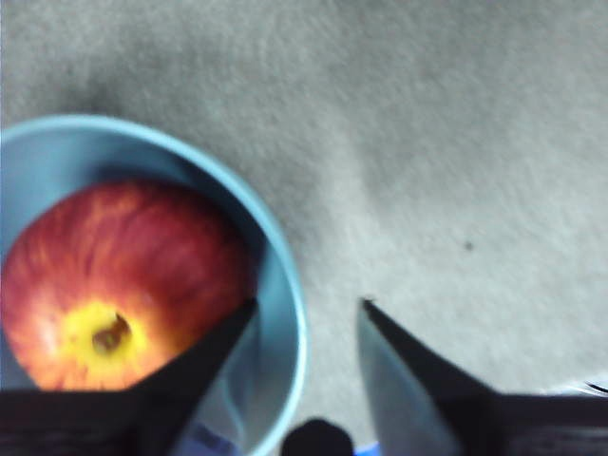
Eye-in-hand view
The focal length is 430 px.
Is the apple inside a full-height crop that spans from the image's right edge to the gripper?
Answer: no
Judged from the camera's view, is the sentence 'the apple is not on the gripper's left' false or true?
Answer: false
